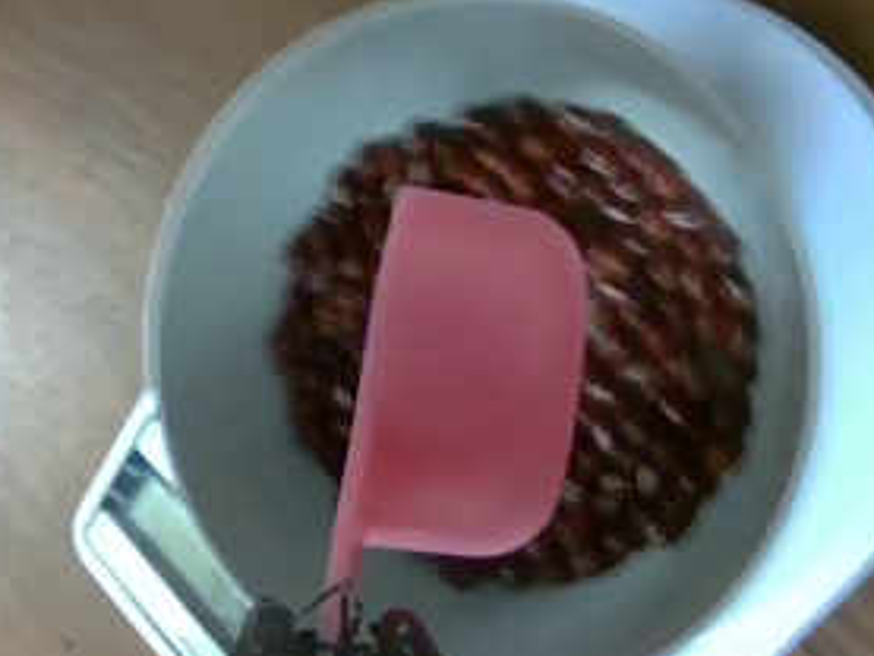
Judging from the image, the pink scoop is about four centimetres long.
